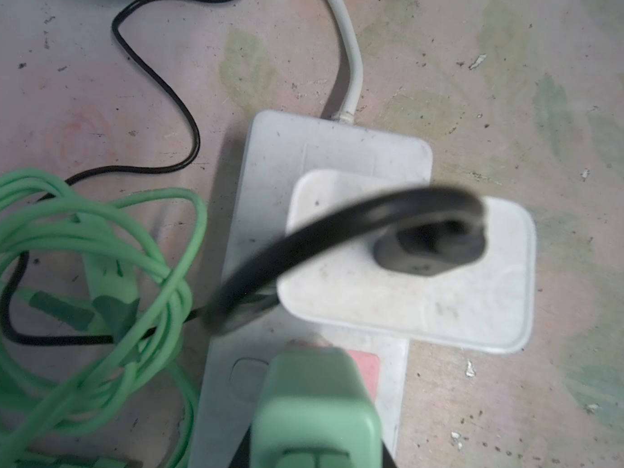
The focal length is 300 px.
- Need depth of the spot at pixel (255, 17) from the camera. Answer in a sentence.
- The range from the camera to the spot at pixel (255, 17) is 16.9 cm.
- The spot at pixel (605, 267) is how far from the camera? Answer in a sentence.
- In camera coordinates, the spot at pixel (605, 267) has a depth of 15.7 cm.
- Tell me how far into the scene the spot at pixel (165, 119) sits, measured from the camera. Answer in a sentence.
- The estimated depth of the spot at pixel (165, 119) from the camera is 15.9 cm.
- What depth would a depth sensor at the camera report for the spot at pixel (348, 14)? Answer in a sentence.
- The distance from the camera to the spot at pixel (348, 14) comes out to 16.7 cm.
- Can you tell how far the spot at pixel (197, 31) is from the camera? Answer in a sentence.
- By my estimate, the spot at pixel (197, 31) is 16.7 cm from the camera.
